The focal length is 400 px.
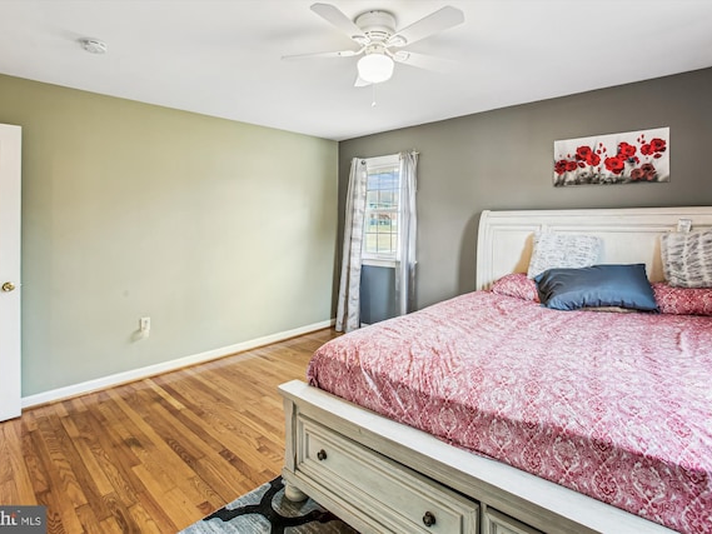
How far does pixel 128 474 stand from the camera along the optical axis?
83.4 inches

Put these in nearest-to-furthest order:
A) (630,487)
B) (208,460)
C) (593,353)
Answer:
(630,487) < (593,353) < (208,460)

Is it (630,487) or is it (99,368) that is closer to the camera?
(630,487)

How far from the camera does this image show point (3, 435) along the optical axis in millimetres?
2519

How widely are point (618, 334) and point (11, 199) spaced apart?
3725 millimetres

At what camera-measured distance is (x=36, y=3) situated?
191cm

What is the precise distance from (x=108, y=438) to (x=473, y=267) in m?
3.13

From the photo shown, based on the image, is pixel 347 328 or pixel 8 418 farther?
pixel 347 328

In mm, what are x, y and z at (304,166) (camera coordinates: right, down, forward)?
(-587, -1149, 4601)

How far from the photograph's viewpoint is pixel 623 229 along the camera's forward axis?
2.86 meters

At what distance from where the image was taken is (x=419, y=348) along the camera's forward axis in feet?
5.60

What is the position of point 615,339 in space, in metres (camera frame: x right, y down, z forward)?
(1.21, 0.34, 1.86)

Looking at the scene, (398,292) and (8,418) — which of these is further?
(398,292)

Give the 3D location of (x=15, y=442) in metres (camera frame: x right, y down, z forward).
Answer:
(-2.05, 1.06, 2.44)

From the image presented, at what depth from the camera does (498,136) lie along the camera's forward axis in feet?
11.6

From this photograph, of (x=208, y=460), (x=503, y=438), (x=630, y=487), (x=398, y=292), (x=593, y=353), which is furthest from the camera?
(x=398, y=292)

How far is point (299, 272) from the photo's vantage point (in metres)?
4.67

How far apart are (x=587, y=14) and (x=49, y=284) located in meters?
3.80

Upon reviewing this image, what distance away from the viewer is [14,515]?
1823 millimetres

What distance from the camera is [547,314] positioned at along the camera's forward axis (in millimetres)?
2424

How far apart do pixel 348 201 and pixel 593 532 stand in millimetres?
3983

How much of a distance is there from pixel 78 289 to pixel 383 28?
2.88 m

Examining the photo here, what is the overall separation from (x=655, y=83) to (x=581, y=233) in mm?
1135
